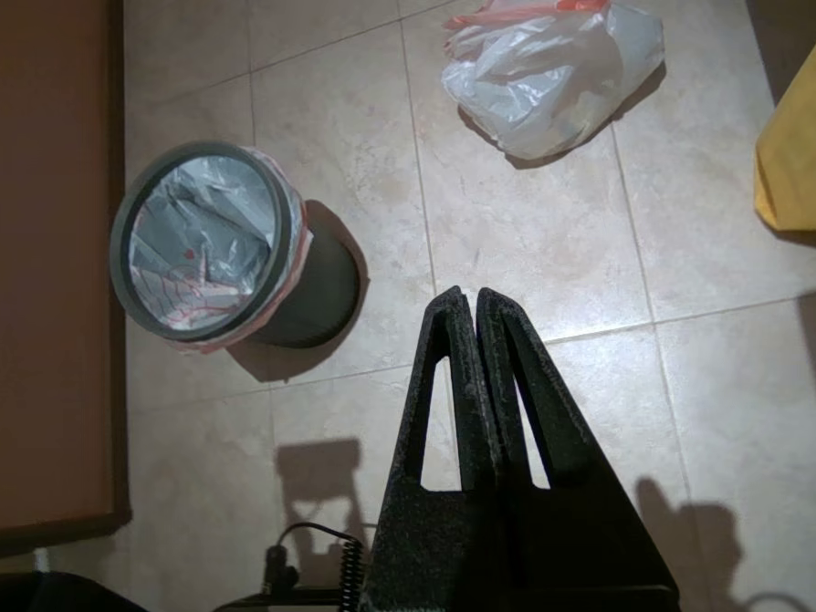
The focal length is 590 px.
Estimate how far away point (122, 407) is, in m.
1.07
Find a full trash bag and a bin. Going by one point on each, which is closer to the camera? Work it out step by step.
Full trash bag: pixel (549, 73), depth ≈ 72.0 cm
Bin: pixel (316, 292), depth ≈ 83.0 cm
Comparison: 72.0 < 83.0
Closer to the camera: full trash bag
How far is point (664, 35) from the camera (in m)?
0.85
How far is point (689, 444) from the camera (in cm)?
75.6
